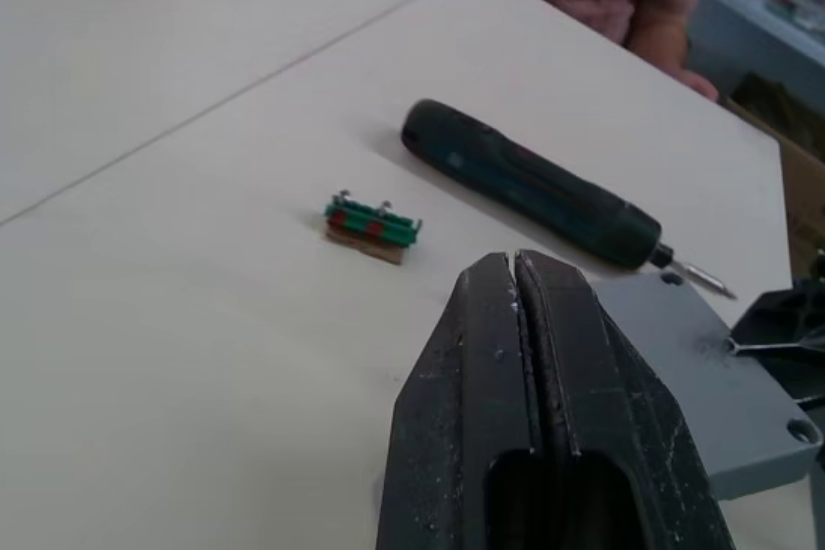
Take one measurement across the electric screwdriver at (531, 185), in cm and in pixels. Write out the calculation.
Real size ≈ 25.1 cm
Edges: (407, 118), (732, 293)
Size in the image = sqrt((732 - 407)^2 + (293 - 118)^2) = 369 px
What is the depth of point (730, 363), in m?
0.166
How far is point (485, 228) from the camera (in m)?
0.349
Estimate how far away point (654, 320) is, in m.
0.179
